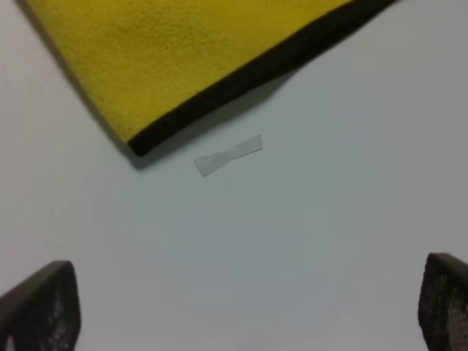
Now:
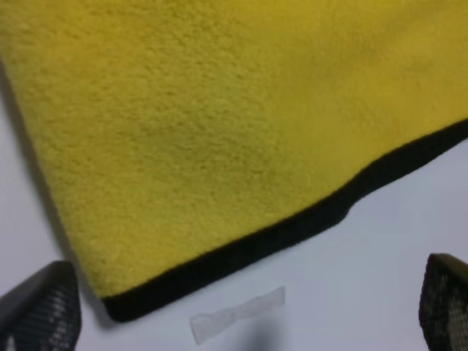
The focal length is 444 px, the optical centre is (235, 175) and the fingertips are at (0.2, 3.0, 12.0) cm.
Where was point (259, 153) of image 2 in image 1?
[199, 30]
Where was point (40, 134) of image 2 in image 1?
[63, 45]
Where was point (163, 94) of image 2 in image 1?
[126, 5]
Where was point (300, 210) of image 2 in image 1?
[241, 66]
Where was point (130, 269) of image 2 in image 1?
[137, 118]
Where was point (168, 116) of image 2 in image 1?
[132, 17]
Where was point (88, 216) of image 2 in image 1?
[103, 90]
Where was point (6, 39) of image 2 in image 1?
out of view
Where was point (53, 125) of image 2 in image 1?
[68, 37]
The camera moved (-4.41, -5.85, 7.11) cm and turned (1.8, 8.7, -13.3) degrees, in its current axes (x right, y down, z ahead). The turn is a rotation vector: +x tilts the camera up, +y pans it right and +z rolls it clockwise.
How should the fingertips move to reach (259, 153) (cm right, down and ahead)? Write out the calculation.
Match in image 1: (199, 30)
Lens distortion: small
With the camera's turn undone = (199, 30) rotated by (-1.8, -8.7, 13.3) degrees = (165, 30)
Shift in y = 30 − 153 = -123 px
Pixels from centre = 30 − 175 = -145 px
Depth = (focal length × move down − pixels from centre × move ahead) / shift = (444 × (-5.85) − (-145) × 7.11) / (-123) = (-2597.4 − (-1030.95)) / (-123) = -1566.45 / (-123) = 12.7 cm
Right of the camera = (x − centre x) × depth / focal length = (259 − 235) × 12.7 / 444 = 0.7 cm
Down from the camera = (y − centre y) × depth / focal length = (153 − 175) × 12.7 / 444 = -0.6 cm
Offset = (right, down, depth) − fingertips = (0.7, -0.6, 12.7) − (0.2, 3.0, 12.0) = (0.5, -3.6, 0.7) cm
If I closed now, would that point be between the fingertips? no
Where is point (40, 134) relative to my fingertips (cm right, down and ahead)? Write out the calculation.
Match in image 1: (63, 45)
Lens distortion: small
With the camera's turn undone = (63, 45) rotated by (-1.8, -8.7, 13.3) degrees = (19, 6)
Shift in y = 6 − 134 = -128 px
Pixels from centre = 6 − 175 = -169 px
Depth = (focal length × move down − pixels from centre × move ahead) / shift = (444 × (-5.85) − (-169) × 7.11) / (-128) = (-2597.4 − (-1201.59)) / (-128) = -1395.81 / (-128) = 10.9 cm
Right of the camera = (x − centre x) × depth / focal length = (40 − 235) × 10.9 / 444 = -4.8 cm
Down from the camera = (y − centre y) × depth / focal length = (134 − 175) × 10.9 / 444 = -1.0 cm
Offset = (right, down, depth) − fingertips = (-4.8, -1.0, 10.9) − (0.2, 3.0, 12.0) = (-5.0, -4.0, -1.1) cm
If I closed now, would that point be between the fingertips? no
